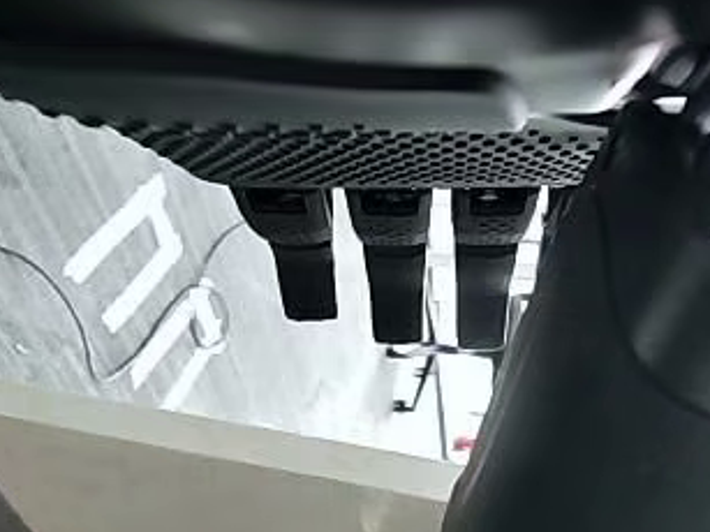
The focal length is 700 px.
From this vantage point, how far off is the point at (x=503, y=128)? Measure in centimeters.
6.8 centimeters.
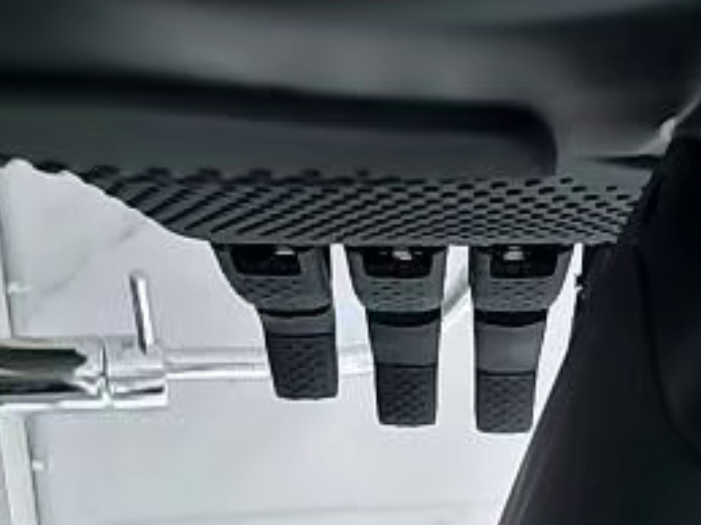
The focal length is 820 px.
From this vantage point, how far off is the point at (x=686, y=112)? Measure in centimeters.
6.1 centimeters.
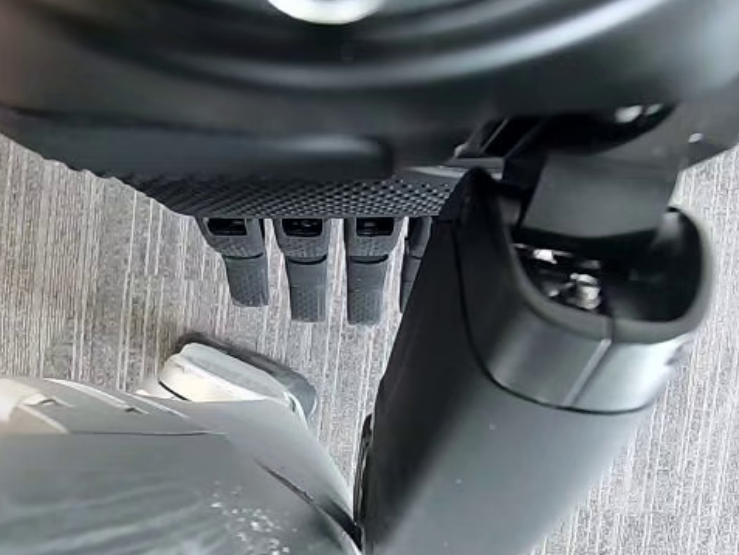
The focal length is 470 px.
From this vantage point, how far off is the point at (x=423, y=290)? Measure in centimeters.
7.4 centimeters.
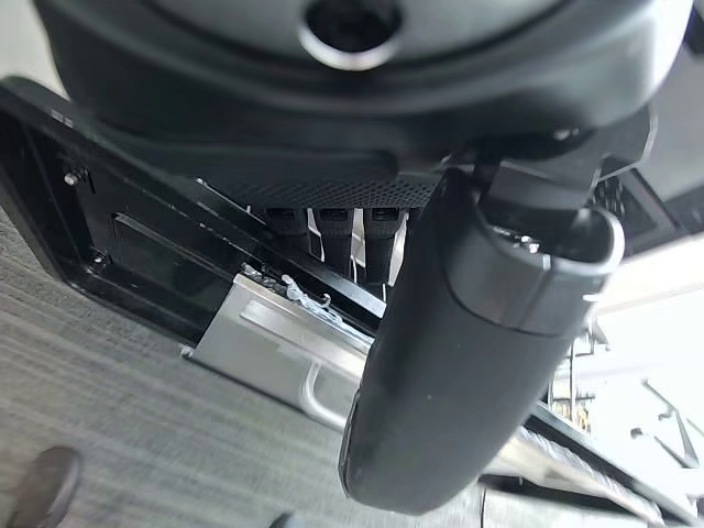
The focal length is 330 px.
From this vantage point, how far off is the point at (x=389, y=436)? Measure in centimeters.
7.4 centimeters.
